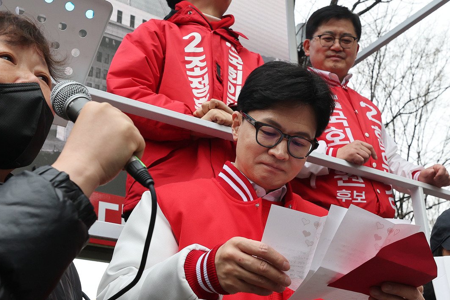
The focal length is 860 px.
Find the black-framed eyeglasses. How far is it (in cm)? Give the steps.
Location: (276, 137)
Opposite edges: (241, 112), (312, 151)
Span in pixels = √((312 − 241)² + (151 − 112)²) = 81 px
Real span ≈ 15.3 cm
Depth = focal length × real span / span in pixels = 860 × 15.3 / 81 = 162.4 cm
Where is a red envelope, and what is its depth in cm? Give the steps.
Location: (392, 265)
Opposite edges: (330, 286), (430, 254)
Span in pixels = √((430 − 330)² + (286 − 254)²) = 105 px
Real span ≈ 15.4 cm
Depth = focal length × real span / span in pixels = 860 × 15.4 / 105 = 126.1 cm
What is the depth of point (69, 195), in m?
0.987
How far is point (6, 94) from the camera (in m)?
1.207
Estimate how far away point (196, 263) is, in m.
1.298
